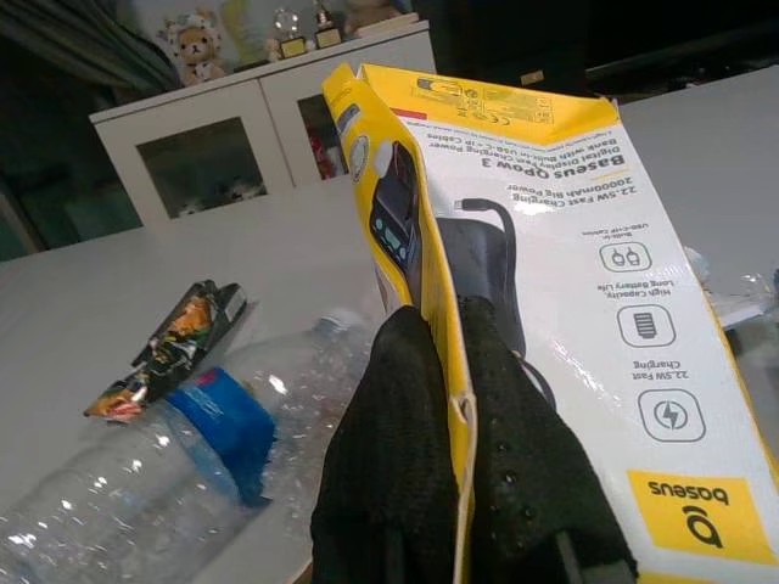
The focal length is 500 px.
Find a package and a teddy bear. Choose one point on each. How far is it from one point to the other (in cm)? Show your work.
Package: at (526, 183), depth: about 16.0 cm
Teddy bear: at (192, 37), depth: about 120.4 cm
Difference in the image plane: about 79.0 cm
Depth difference = 120.4 - 16.0 = 104.4 cm
Total distance = sqrt(difference in the image plane^2 + depth difference^2) = sqrt(79.0^2 + 104.4^2) = 130.9 cm
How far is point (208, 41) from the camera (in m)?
1.214
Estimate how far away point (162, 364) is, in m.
0.284
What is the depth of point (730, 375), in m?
0.104
